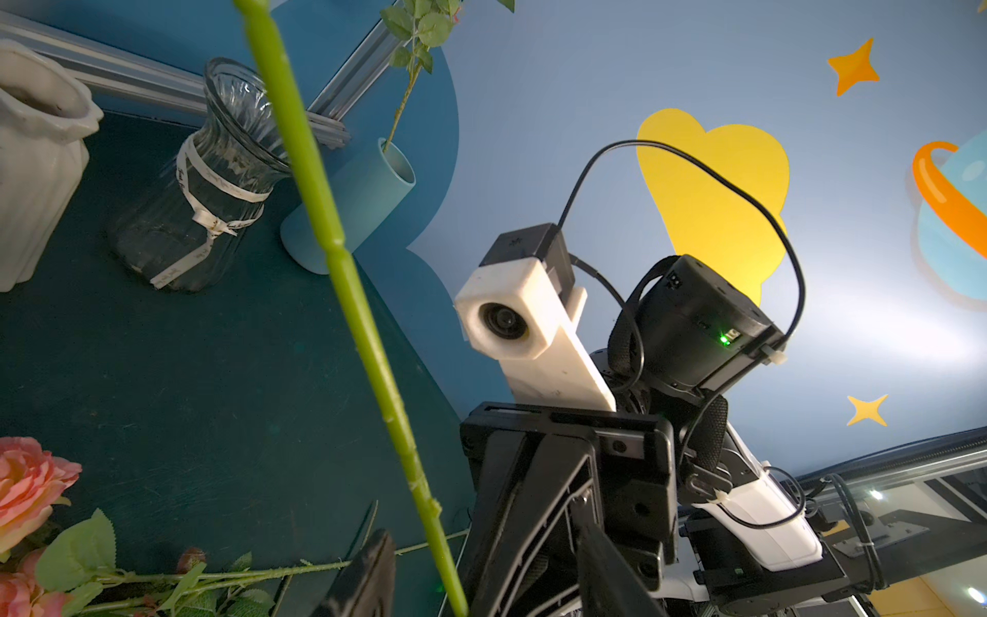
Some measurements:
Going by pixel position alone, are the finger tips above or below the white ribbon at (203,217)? below
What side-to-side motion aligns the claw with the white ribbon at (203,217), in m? left by 0.24
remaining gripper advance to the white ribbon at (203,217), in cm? 25
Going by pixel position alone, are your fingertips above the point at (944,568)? yes
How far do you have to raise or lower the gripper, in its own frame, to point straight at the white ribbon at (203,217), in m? up by 0.04
